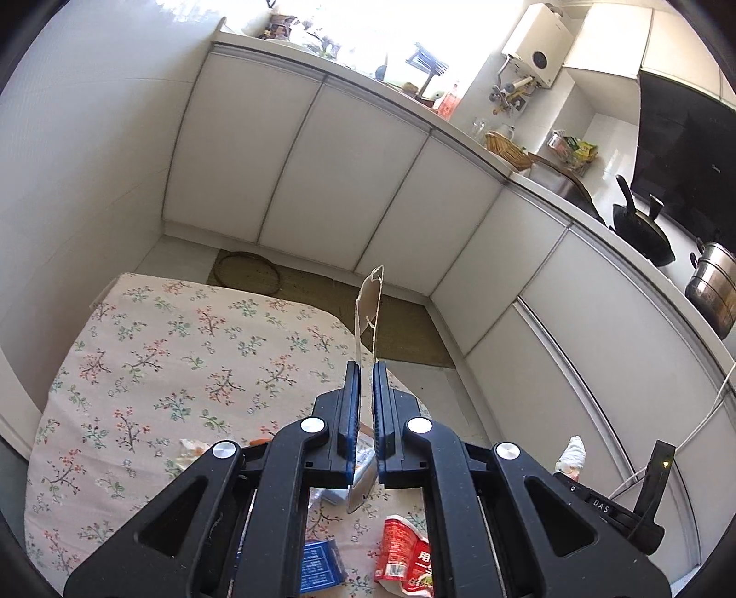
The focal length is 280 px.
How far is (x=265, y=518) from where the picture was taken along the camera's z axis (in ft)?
0.131

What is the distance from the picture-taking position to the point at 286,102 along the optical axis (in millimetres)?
689

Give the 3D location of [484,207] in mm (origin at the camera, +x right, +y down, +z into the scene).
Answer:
(487, -390, 1070)

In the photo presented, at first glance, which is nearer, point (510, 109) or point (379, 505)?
point (379, 505)

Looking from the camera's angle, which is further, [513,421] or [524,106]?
[524,106]

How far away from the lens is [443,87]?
42.88 inches

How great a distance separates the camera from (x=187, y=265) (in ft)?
2.790

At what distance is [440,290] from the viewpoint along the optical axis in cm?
126.9

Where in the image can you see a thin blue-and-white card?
[368, 303]

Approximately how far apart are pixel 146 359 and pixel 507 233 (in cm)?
112.5

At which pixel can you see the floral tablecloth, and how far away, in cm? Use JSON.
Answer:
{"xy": [161, 350], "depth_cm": 32.2}

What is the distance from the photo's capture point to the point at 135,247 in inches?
25.98

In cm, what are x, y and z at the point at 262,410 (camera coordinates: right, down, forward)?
(-14.3, 14.9, 34.9)

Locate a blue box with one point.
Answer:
(320, 566)

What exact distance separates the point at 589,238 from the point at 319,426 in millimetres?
925

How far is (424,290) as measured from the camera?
129.8 cm

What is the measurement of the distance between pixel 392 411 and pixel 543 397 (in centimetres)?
83.5

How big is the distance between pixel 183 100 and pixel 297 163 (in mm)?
456

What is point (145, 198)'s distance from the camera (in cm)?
61.9

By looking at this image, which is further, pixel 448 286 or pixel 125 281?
pixel 448 286
